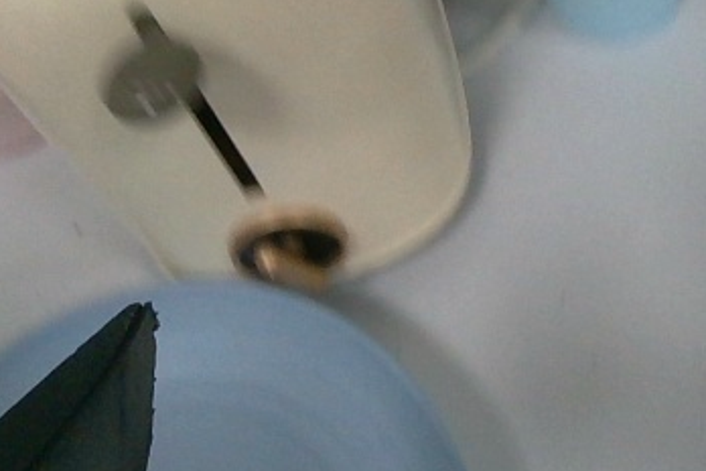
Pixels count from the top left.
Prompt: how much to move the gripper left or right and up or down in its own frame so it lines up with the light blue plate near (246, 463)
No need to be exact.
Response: 54 millimetres left / 158 millimetres down

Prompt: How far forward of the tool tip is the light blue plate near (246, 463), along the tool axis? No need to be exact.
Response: roughly 97 millimetres

